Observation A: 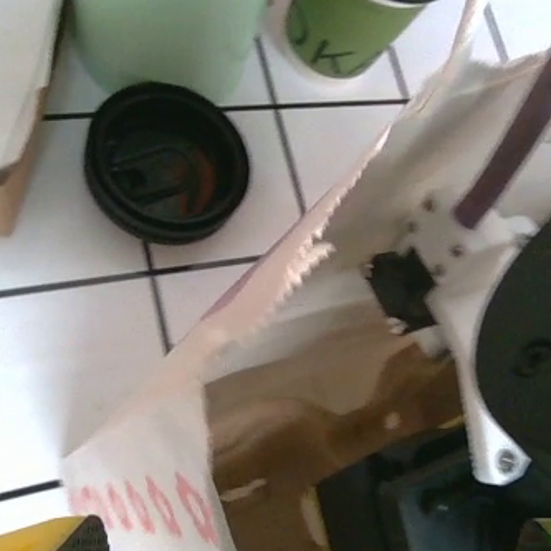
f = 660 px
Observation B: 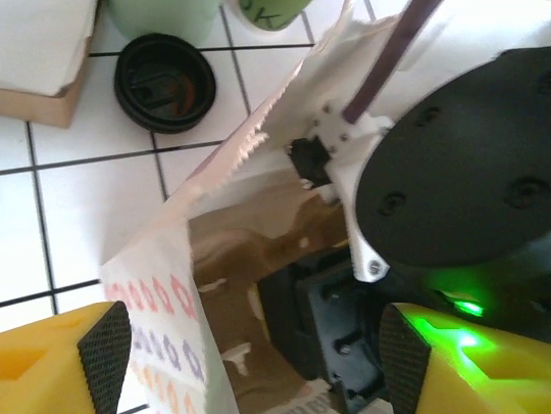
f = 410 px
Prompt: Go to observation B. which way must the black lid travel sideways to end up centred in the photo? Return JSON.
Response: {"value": "right"}

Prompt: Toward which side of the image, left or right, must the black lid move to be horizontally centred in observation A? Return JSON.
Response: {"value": "right"}

